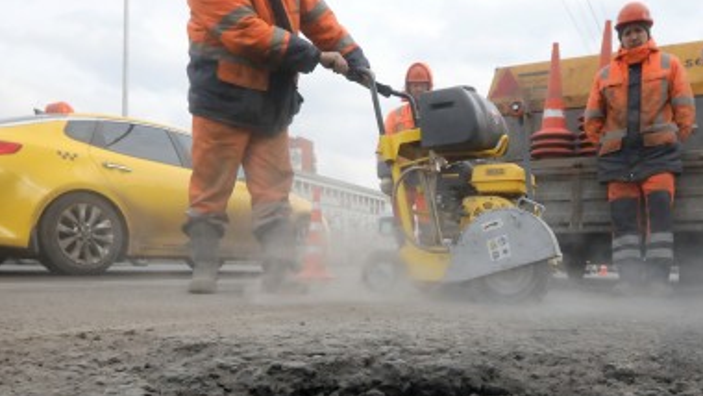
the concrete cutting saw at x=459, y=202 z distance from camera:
4.595 m
